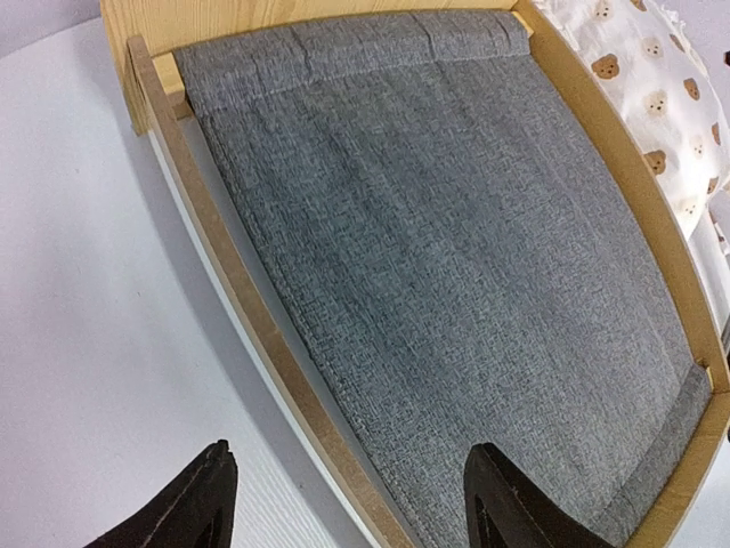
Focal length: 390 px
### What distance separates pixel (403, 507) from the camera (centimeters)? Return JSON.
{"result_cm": 18.2}

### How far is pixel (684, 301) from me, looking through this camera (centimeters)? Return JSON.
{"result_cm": 29.0}

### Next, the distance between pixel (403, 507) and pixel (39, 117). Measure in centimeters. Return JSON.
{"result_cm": 38.8}

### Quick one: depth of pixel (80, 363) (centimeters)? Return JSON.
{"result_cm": 20.7}

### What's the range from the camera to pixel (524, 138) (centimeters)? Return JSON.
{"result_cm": 27.9}

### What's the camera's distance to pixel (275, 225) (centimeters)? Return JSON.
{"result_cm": 20.0}

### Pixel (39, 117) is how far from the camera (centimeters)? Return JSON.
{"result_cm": 23.2}

